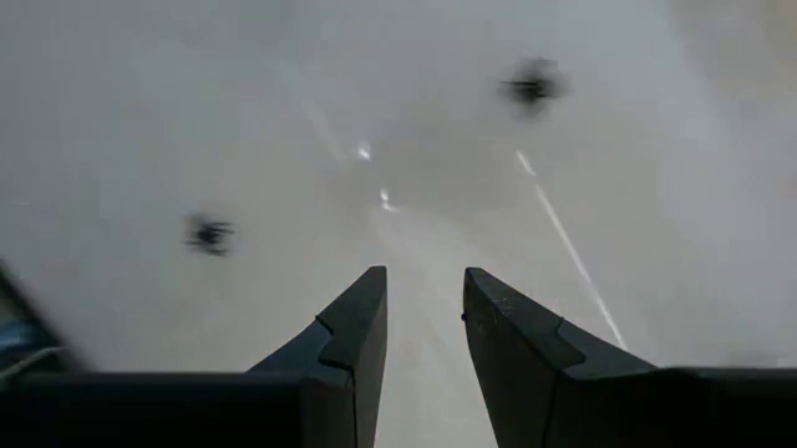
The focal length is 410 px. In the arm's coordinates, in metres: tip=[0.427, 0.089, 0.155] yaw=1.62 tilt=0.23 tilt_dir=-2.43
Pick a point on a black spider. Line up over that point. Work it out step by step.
Black spider: at (208, 232)
Spot straight below the gripper: (447, 210)
Gap right in the picture ≈ -0.159 m
Gap up in the picture ≈ -0.017 m
Picture right, in the arm's axes = (cos(yaw), sin(yaw)) = (cos(1.62), sin(1.62)) = (-0.049, 0.999)
Picture up, in the arm's axes = (-sin(yaw), cos(yaw)) = (-0.999, -0.049)
Move = gap right × picture right + gap up × picture up = -0.159 × (-0.049, 0.999) + (-0.017) × (-0.999, -0.049) = (0.025, -0.158) m
Target = tip + move = (0.427, 0.089) + (0.025, -0.158) = (0.452, -0.069) m
Distance to move = √(0.025² + (-0.158)²) = 0.160 m
Lined up to begin with (within 0.02 m)? 0.160 ≥ 0.02, so no
